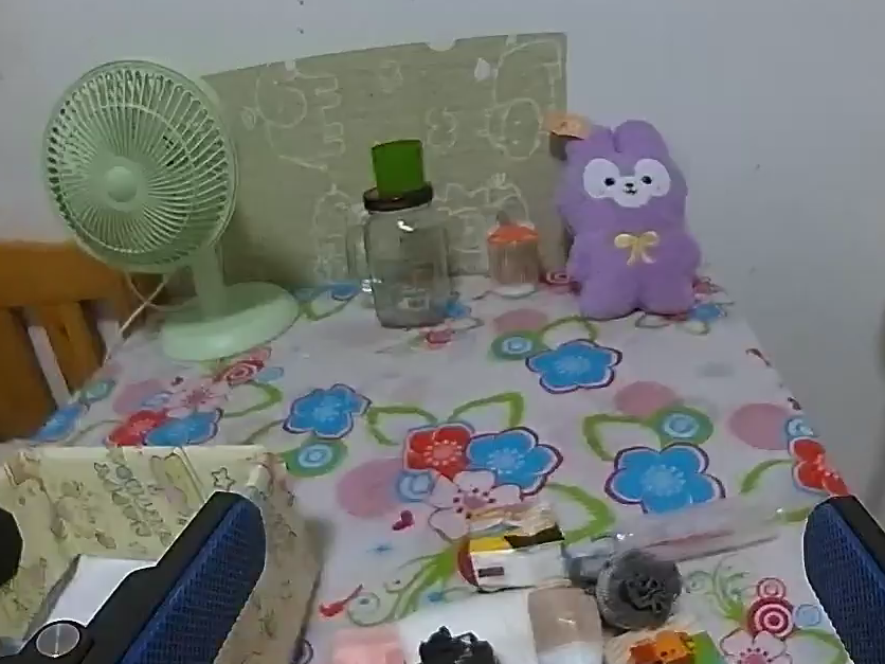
Judging by eye, the purple plush bunny is 644 mm from the camera.
A grasp on the purple plush bunny requires a jaw opening of about 119 mm.
